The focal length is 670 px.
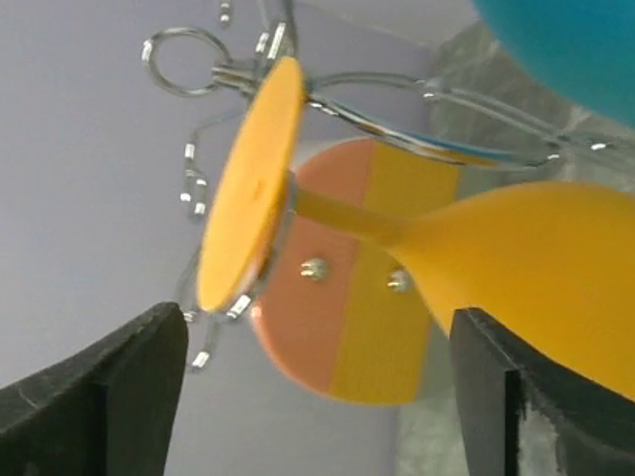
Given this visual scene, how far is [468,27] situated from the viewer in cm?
78.9

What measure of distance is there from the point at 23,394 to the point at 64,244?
68.0 centimetres

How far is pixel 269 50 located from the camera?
0.903ft

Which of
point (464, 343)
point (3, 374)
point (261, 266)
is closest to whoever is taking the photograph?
point (464, 343)

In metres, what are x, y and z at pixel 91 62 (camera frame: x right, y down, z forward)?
(-0.249, -0.194, 0.750)

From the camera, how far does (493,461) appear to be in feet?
0.35

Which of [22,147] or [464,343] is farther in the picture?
[22,147]

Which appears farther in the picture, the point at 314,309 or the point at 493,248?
the point at 314,309

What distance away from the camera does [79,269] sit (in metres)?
0.74

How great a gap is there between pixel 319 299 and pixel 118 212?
310 millimetres

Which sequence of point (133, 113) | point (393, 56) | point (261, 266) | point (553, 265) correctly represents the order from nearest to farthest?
1. point (261, 266)
2. point (553, 265)
3. point (133, 113)
4. point (393, 56)

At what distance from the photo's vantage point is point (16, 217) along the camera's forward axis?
719 mm

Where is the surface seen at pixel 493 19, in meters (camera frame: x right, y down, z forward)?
(0.057, -0.070, 0.214)

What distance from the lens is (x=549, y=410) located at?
8.3 cm

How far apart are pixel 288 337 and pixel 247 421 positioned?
0.907 feet

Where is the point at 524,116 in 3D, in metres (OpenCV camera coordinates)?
(0.201, -0.117, 0.641)

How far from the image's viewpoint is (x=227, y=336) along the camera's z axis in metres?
0.78

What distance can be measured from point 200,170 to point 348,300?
1.004 feet

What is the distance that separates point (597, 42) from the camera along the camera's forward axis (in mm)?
201

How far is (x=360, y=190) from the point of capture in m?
0.55

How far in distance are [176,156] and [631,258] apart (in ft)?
2.06

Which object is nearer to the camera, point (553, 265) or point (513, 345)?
point (513, 345)

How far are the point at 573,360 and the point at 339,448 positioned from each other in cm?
65.2
